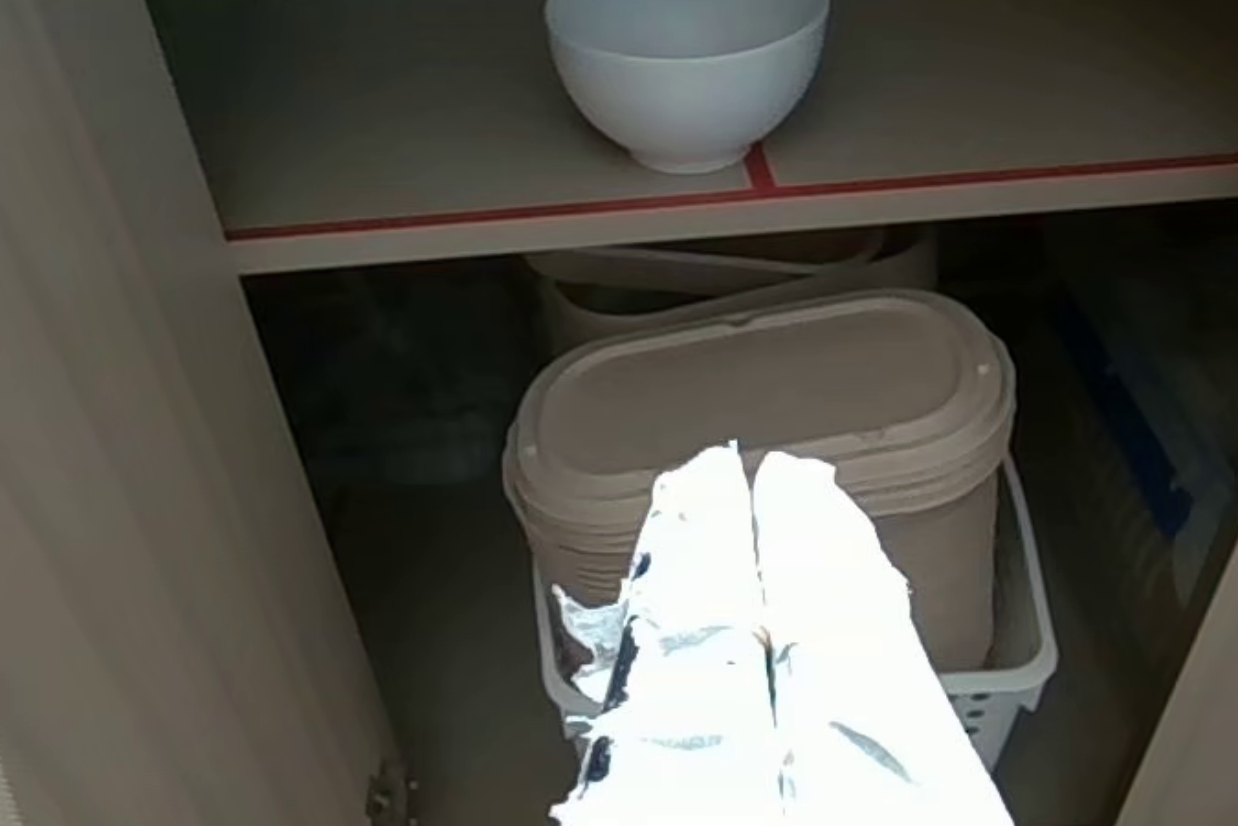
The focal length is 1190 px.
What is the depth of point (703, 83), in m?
0.455
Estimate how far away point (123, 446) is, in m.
0.367
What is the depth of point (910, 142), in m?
0.518
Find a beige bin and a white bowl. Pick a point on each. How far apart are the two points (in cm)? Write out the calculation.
Beige bin: pixel (862, 382), depth ≈ 55.0 cm
White bowl: pixel (685, 24), depth ≈ 53.0 cm
Difference in the image plane ≈ 17.8 cm
Depth difference = 55.0 - 53.0 = 2.0 cm
Total distance = sqrt(difference in the image plane^2 + depth difference^2) = sqrt(17.8^2 + 2.0^2) = 17.9 cm
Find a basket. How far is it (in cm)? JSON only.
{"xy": [993, 694], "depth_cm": 59.9}
